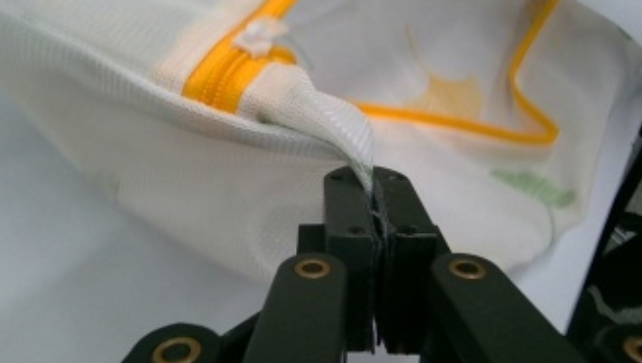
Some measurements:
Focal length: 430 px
> Any idea how far the point at (71, 85) is from the point at (362, 267) (centimetres)?
11.2 centimetres
> For this image, determine the depth of the point at (362, 267). In centimetres, please.
8.2 centimetres
> How far is the point at (517, 130) from the point at (63, 356) (centimetres)?
22.6 centimetres
